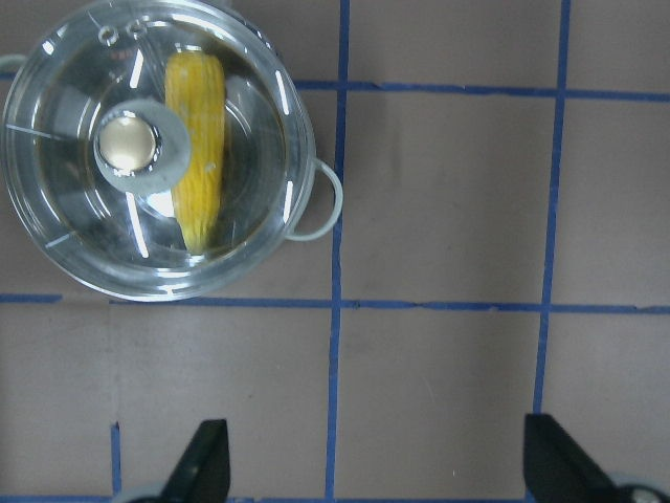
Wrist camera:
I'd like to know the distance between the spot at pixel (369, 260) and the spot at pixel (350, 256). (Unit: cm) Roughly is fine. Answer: approx. 2 cm
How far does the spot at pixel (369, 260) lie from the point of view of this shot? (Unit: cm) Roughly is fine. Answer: approx. 54 cm
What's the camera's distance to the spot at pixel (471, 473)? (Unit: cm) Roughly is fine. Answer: approx. 57 cm
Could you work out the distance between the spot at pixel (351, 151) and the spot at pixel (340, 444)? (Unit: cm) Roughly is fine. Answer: approx. 33 cm
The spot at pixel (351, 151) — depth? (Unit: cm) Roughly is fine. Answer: approx. 52 cm
